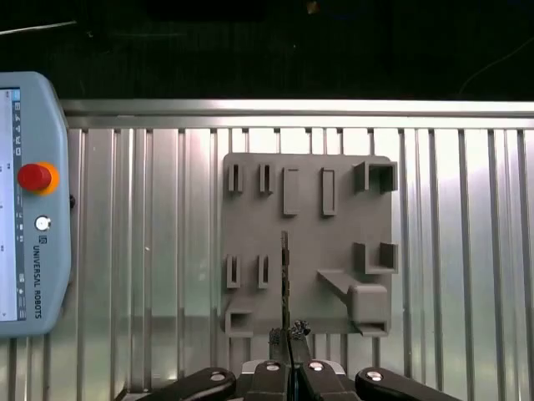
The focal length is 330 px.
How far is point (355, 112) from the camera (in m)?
0.422
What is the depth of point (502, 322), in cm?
41.5
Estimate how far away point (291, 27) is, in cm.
125.9
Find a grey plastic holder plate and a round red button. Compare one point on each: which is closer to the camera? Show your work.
Grey plastic holder plate: at (330, 200), depth ≈ 39.6 cm
Round red button: at (34, 177), depth ≈ 34.5 cm
Comparison: 34.5 < 39.6
Closer to the camera: round red button
